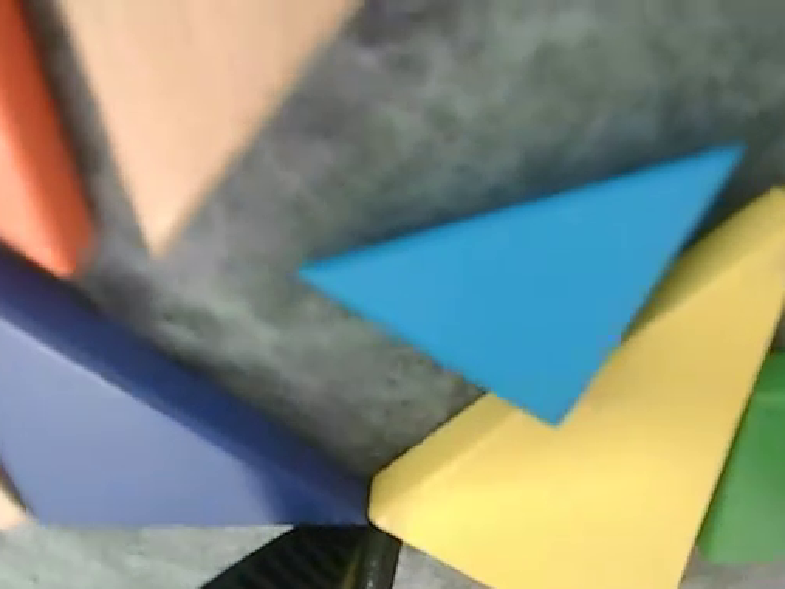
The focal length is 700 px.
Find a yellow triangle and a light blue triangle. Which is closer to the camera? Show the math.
Yellow triangle: pixel (609, 498), depth ≈ 9.8 cm
Light blue triangle: pixel (531, 293), depth ≈ 7.7 cm
Compare the depths: 7.7 < 9.8
Answer: light blue triangle
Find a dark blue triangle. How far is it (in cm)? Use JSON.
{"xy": [96, 417], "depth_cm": 9.1}
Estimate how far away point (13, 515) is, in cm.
10.2
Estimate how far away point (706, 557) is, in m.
0.11
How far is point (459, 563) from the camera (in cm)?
10.6
